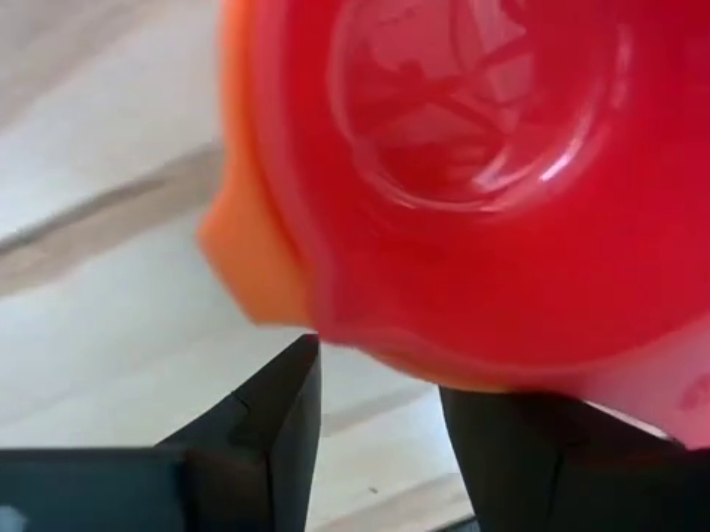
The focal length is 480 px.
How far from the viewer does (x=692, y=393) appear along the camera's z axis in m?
0.08

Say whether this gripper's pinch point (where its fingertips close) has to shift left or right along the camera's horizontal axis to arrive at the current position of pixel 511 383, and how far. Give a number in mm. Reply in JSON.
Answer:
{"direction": "right", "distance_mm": 20}

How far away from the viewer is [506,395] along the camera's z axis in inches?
2.98

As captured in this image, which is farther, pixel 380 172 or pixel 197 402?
pixel 197 402

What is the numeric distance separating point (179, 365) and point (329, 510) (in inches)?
2.79

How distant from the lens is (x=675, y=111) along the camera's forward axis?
0.286 feet

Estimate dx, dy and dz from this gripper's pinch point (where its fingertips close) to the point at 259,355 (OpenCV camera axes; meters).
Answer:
(-0.031, 0.003, 0.016)

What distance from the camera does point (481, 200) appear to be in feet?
0.31

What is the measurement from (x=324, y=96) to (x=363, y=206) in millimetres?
21

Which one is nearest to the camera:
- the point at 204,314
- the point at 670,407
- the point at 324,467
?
the point at 670,407

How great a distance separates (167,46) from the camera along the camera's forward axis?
94mm

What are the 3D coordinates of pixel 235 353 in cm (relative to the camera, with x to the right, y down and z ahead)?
(-3.1, 2.3, 12.4)

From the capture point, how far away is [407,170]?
95 millimetres

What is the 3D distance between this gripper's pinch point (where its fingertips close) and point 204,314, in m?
0.04

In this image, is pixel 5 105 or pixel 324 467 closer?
pixel 5 105

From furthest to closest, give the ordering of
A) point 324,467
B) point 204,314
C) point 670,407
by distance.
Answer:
point 324,467
point 204,314
point 670,407

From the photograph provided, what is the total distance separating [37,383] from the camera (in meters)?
0.12

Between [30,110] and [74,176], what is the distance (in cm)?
1.5

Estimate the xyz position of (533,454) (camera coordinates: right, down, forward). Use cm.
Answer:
(2.4, 2.6, 6.5)

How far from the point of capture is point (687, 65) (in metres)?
0.09

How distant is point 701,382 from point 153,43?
0.12 m

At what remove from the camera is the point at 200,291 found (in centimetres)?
11.6

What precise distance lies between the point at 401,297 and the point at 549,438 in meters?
0.03

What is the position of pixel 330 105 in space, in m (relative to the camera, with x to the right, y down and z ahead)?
(-0.005, -0.030, 0.089)

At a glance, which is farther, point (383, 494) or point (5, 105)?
point (383, 494)

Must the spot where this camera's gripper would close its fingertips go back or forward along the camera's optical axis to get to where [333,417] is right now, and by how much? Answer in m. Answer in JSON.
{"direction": "forward", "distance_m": 0.027}

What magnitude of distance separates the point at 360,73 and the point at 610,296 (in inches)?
2.33
